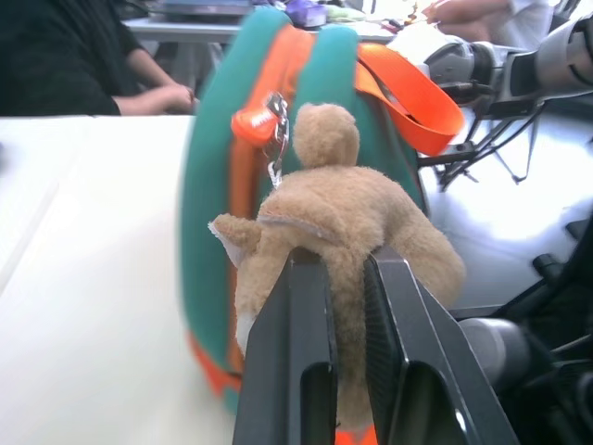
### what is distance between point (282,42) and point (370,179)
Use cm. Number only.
10.7

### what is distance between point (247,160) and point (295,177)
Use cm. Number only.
4.4

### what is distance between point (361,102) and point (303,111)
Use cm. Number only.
5.4

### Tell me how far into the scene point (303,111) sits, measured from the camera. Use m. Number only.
0.120

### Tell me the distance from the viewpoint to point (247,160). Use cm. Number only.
14.7

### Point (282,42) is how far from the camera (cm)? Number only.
17.7

